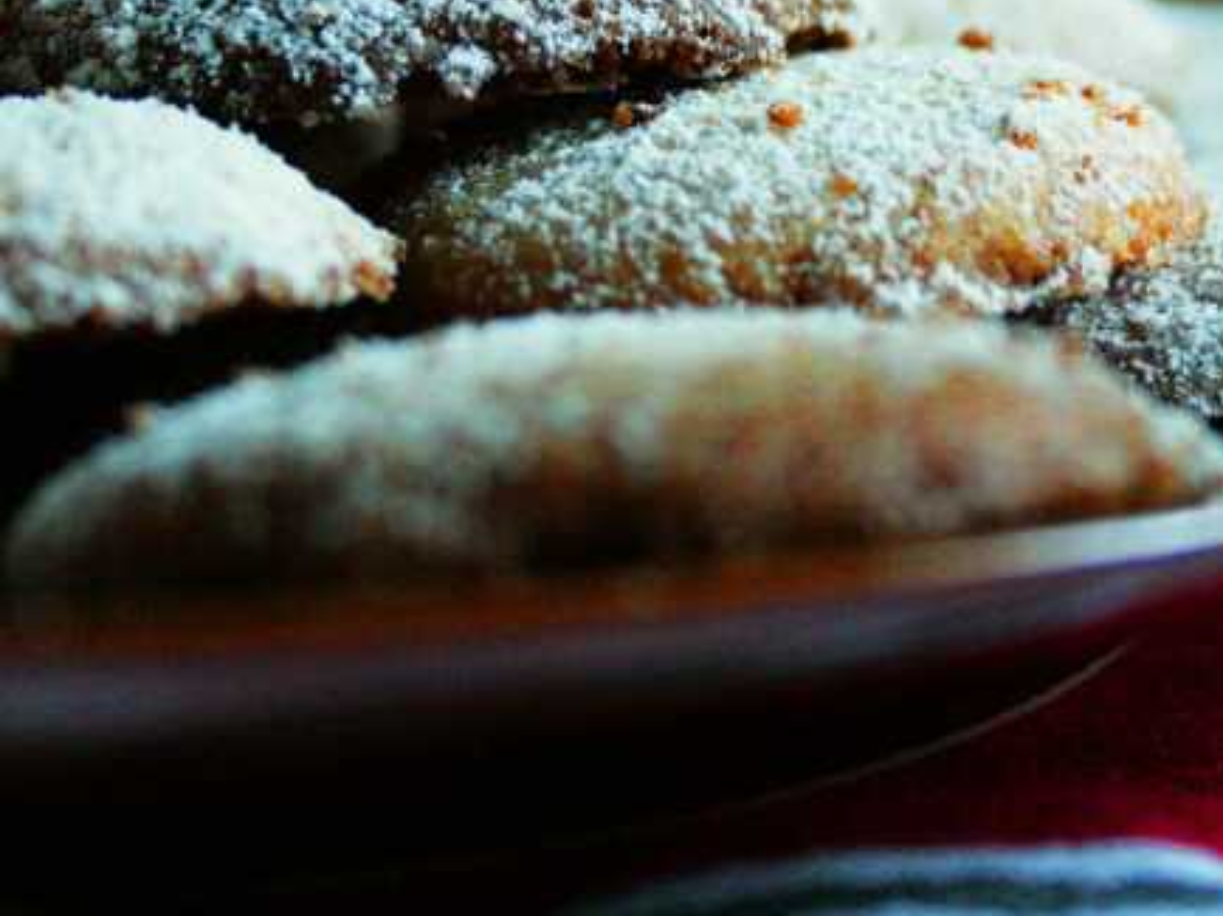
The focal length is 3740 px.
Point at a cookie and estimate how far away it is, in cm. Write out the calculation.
Position in the image: (810, 195)
Endpoints: (393, 224), (1182, 162)
Span in the image = sqrt((1182 - 393)^2 + (224 - 162)^2) = 791 px
Actual span: about 4.8 cm
Distance from the camera = focal length * actual span / span in the image = 3740 * 4.8 / 791 = 22.7 cm
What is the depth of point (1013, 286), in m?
0.23
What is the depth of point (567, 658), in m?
0.17
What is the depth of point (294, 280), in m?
0.21
